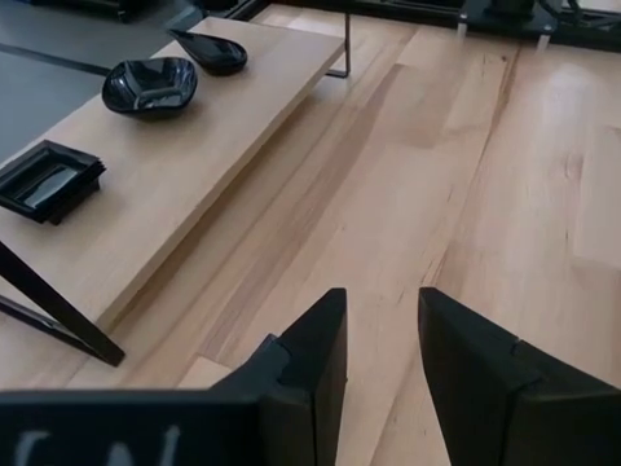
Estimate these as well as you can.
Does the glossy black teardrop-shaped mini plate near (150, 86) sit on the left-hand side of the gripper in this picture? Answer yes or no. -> Yes.
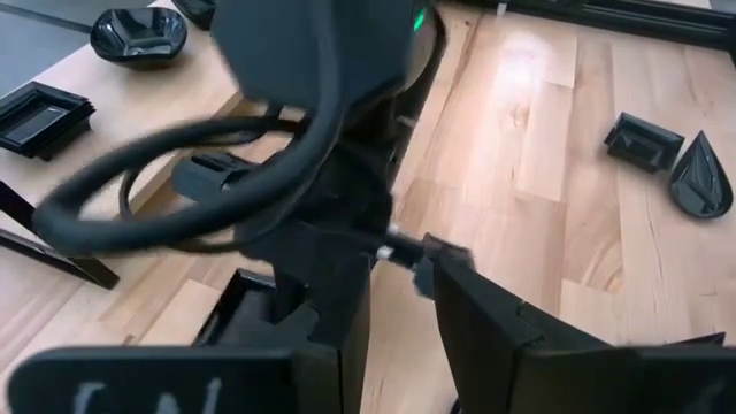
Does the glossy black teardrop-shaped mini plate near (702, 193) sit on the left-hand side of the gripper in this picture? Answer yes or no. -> No.
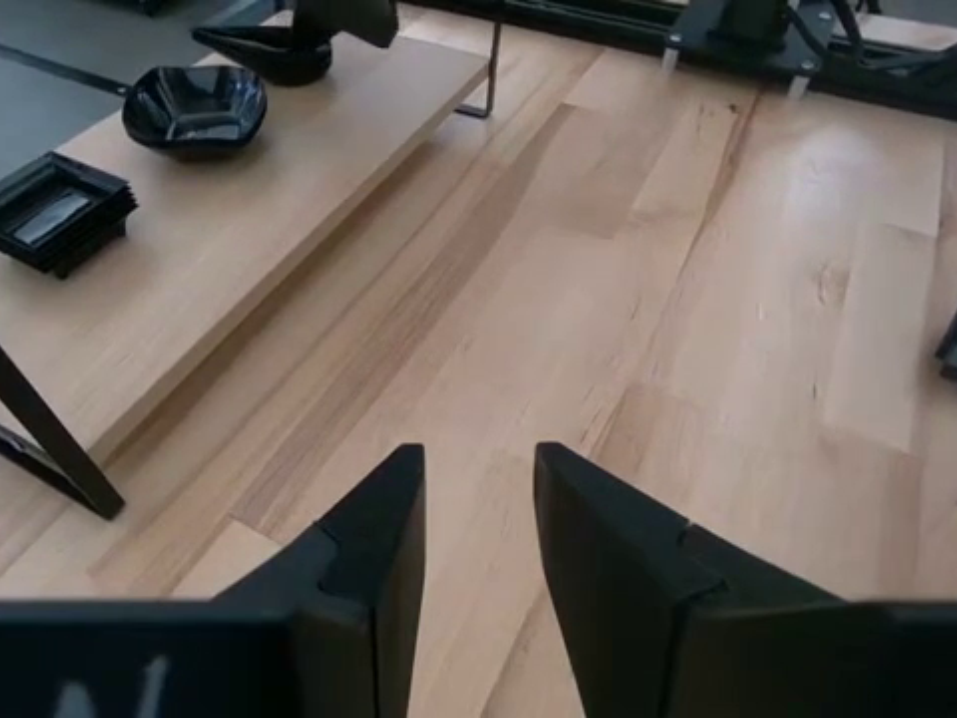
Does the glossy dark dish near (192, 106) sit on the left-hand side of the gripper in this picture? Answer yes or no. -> Yes.
